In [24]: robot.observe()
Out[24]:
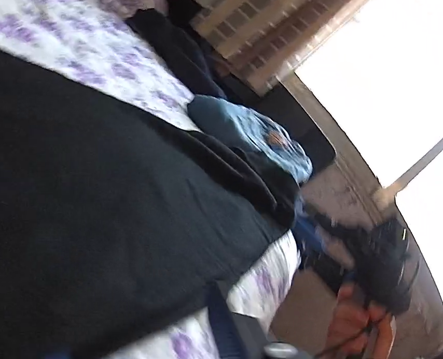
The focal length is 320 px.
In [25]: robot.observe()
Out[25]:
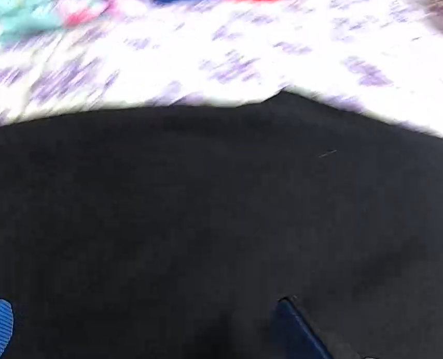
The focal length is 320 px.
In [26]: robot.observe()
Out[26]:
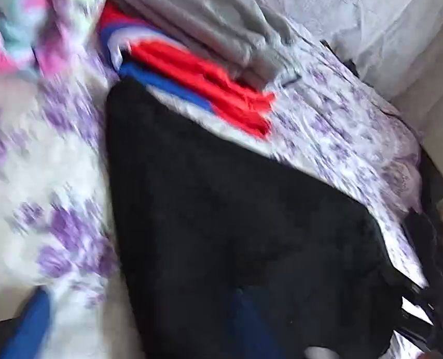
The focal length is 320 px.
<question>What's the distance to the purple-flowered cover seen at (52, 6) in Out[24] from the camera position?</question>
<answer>Estimated at 0.336 m.</answer>
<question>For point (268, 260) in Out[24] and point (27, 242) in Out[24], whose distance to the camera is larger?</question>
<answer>It would be point (268, 260) in Out[24].</answer>
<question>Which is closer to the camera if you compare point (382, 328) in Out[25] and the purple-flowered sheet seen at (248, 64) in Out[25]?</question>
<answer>Pretty sure it's point (382, 328) in Out[25].</answer>
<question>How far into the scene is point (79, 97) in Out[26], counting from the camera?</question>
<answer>It's 0.185 m away.</answer>
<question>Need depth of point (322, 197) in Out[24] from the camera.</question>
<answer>Roughly 0.911 m from the viewpoint.</answer>
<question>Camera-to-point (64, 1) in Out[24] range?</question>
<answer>That's 0.391 m.</answer>
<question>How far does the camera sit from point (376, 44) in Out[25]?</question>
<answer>I'd say 0.380 m.</answer>
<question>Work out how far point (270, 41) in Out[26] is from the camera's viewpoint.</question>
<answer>Maybe 0.342 m.</answer>
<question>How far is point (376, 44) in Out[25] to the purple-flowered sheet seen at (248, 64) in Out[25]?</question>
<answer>They're about 0.224 m apart.</answer>
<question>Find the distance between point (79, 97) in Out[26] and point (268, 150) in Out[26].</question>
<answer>My estimate is 0.214 m.</answer>
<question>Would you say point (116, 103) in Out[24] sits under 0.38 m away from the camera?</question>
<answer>Yes.</answer>
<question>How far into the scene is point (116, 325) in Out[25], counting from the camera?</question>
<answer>Maybe 0.116 m.</answer>
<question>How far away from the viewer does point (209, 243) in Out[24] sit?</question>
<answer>0.236 m from the camera.</answer>
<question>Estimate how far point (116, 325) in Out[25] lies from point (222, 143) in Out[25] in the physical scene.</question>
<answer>Looks like 0.119 m.</answer>
